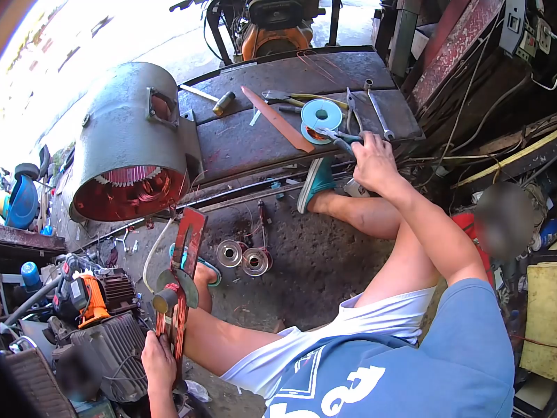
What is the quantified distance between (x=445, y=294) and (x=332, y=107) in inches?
18.96

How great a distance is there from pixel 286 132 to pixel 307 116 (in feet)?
0.294

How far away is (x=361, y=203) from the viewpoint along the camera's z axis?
1.924ft

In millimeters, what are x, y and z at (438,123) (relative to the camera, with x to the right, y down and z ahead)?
(567, -315, 563)

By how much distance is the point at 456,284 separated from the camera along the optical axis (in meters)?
0.245

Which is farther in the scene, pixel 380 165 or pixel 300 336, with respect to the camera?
pixel 300 336

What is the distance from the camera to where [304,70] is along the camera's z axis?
1.911ft

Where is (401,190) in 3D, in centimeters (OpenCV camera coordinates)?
(22.9, -3.6, 35.1)

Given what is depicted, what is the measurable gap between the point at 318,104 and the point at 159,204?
492 mm

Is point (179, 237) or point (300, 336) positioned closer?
point (179, 237)

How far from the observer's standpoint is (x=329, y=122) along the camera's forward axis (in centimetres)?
47.3

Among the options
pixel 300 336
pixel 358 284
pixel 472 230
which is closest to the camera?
pixel 300 336

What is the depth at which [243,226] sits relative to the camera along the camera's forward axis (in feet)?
3.055

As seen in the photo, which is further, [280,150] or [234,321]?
[234,321]

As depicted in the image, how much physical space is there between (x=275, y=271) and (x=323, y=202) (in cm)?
35.1

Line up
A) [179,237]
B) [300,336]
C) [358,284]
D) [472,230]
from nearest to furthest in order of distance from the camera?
[179,237]
[300,336]
[472,230]
[358,284]

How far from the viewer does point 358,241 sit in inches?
33.33

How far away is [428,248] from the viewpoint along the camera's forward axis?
1.048ft

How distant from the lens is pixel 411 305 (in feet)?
1.262

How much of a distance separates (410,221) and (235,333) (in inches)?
17.69

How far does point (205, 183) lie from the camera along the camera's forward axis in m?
0.578

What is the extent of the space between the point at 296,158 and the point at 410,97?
20.03 inches

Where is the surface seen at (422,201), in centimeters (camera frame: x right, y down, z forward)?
(25.8, -1.4, 32.4)
